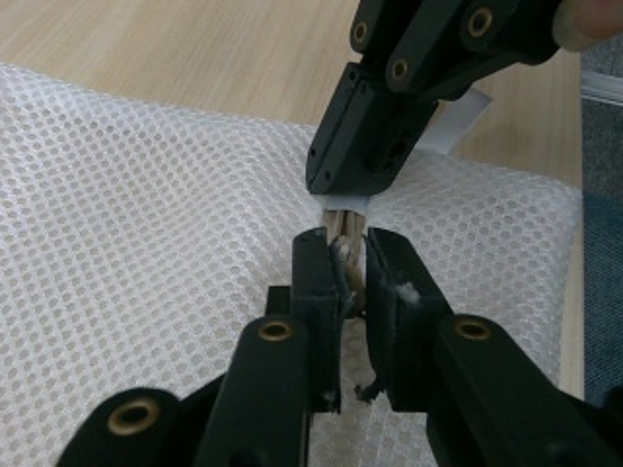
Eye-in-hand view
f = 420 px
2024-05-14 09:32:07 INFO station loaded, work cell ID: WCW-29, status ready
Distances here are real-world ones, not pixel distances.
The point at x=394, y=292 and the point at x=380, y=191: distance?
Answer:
That's roughly 56 mm.
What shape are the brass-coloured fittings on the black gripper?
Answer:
Round, like rings
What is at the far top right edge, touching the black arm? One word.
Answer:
Finger
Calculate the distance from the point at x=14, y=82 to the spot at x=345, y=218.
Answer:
It's about 134 mm.
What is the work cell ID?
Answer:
WCW-29
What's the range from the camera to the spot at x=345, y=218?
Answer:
It's 120 mm away.
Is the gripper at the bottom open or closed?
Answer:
It is slightly open, with a narrow gap between its jaws.
